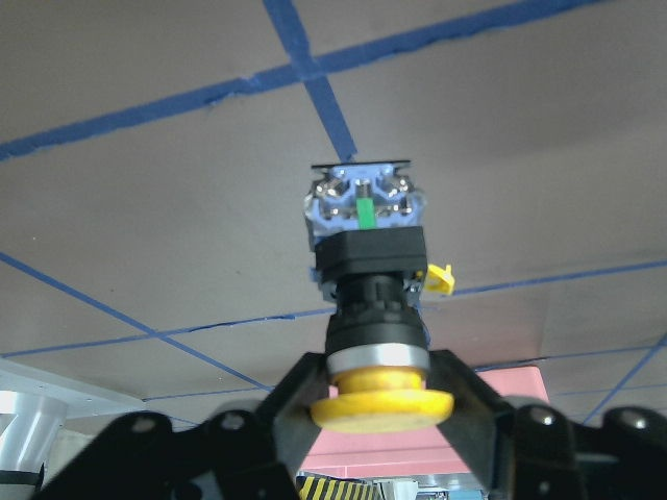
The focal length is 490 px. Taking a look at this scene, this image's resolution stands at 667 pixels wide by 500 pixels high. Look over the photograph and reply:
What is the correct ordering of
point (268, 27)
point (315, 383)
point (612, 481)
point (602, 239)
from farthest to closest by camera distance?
1. point (602, 239)
2. point (268, 27)
3. point (315, 383)
4. point (612, 481)

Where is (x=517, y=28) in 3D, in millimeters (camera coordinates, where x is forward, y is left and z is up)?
(178, -64, 81)

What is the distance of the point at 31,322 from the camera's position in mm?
412

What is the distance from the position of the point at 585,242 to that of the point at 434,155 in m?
0.147

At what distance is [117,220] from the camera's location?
0.280 meters

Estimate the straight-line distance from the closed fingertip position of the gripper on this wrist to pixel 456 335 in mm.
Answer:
343

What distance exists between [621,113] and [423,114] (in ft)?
0.293

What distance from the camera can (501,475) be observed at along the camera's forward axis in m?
0.080

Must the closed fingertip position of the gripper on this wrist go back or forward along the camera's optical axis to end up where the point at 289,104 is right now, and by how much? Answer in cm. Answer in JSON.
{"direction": "forward", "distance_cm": 4.7}

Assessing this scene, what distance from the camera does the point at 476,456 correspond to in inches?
3.37

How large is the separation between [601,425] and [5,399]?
65.1 centimetres

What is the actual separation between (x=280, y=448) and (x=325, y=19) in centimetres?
14.4

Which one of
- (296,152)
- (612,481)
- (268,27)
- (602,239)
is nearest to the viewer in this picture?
(612,481)

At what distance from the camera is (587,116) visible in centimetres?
21.8

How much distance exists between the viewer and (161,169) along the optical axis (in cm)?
24.1

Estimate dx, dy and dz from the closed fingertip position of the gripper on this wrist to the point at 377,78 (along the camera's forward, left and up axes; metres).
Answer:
(0.037, -0.003, 0.107)

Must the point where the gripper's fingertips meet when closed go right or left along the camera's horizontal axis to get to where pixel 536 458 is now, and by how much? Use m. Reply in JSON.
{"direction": "right", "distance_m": 0.022}

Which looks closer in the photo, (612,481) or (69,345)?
(612,481)

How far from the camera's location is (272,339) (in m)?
0.474

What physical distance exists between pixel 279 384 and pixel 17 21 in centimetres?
15.6

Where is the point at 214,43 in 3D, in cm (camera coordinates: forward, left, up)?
(17.9, 4.7, 7.5)

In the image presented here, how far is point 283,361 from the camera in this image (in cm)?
54.2

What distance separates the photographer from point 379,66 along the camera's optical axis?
19.1cm

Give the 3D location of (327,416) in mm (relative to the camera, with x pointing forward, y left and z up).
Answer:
(122, 4, -42)

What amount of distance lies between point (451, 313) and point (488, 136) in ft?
0.745

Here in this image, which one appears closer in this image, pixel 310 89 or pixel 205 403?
pixel 310 89
